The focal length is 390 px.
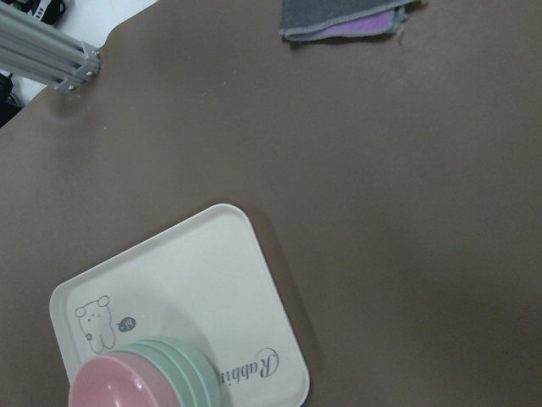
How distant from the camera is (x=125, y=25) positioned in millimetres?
485

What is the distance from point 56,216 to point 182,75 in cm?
25.6

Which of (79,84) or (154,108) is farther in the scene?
(79,84)

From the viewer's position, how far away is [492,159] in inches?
13.02

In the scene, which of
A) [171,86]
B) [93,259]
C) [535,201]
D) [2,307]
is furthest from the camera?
[2,307]

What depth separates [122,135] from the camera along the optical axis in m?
0.48

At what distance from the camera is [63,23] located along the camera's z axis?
0.53m

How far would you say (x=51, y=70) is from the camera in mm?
455

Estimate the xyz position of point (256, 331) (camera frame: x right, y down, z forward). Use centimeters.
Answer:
(-1.5, 13.3, 39.9)

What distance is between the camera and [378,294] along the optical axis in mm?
359

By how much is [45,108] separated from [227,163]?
295 mm

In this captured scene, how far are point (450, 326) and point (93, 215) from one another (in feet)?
1.38

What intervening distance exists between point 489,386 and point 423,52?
0.29m

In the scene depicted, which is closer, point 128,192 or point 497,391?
point 497,391

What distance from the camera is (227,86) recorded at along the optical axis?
427 mm

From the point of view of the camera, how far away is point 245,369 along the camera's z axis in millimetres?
402

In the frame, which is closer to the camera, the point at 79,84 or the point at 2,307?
the point at 79,84

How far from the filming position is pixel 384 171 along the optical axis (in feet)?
1.19

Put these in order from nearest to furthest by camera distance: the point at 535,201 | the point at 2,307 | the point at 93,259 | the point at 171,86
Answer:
the point at 535,201, the point at 171,86, the point at 93,259, the point at 2,307

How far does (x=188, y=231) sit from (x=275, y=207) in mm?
108

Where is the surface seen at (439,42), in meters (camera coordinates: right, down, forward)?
(0.151, -0.143, 0.350)

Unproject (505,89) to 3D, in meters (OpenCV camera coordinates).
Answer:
(0.198, -0.095, 0.329)

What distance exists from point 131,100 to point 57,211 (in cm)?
18.2
